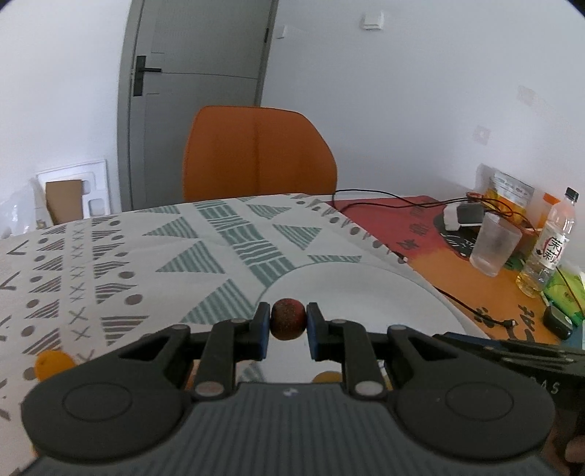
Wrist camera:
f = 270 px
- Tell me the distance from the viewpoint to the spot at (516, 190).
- Around 53.6 cm.
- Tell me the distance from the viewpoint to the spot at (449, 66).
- Around 62.9 cm.
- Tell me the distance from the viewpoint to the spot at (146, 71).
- Around 110.9 cm.
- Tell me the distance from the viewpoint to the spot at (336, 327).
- Around 10.3 cm.
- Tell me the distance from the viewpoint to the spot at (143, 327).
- Around 21.8 cm.
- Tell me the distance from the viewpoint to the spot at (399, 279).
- Around 29.1 cm.
